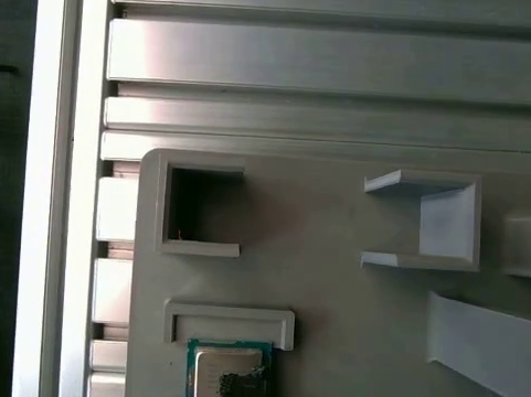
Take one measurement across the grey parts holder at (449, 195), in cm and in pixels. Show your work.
Real size ~ 3.8 cm
Edge pixels: (419, 268), (424, 171)
Apparent size = sqrt((424 - 419)**2 + (268 - 171)**2) = 97 px
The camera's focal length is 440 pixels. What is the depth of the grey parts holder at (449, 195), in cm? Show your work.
Distance = focal length * real size / apparent size = 440 * 3.8 / 97 = 17.2 cm
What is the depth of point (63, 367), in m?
0.214
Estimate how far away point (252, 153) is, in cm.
21.7
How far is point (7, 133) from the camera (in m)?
1.079
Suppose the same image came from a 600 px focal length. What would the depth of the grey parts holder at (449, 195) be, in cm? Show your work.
Distance = focal length * real size / apparent size = 600 * 3.8 / 97 = 23.5 cm
